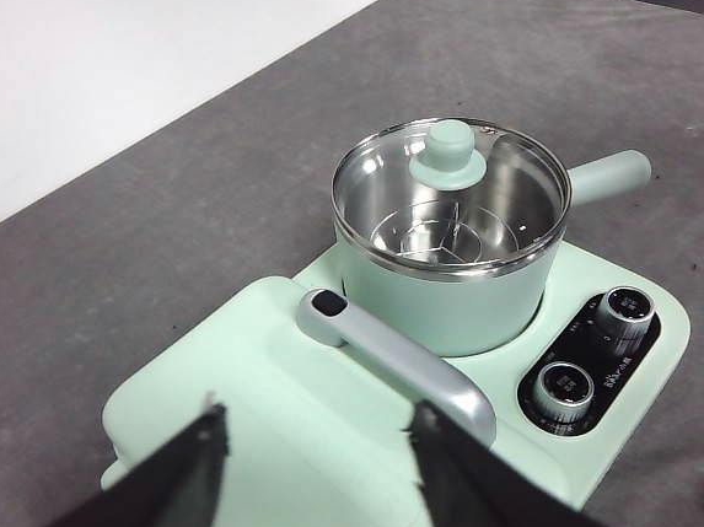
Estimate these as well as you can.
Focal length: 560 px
lateral gap to the lid at (446, 199):
Right 9.5 cm.
viewer distance to the lid at (446, 199):
42.4 cm.
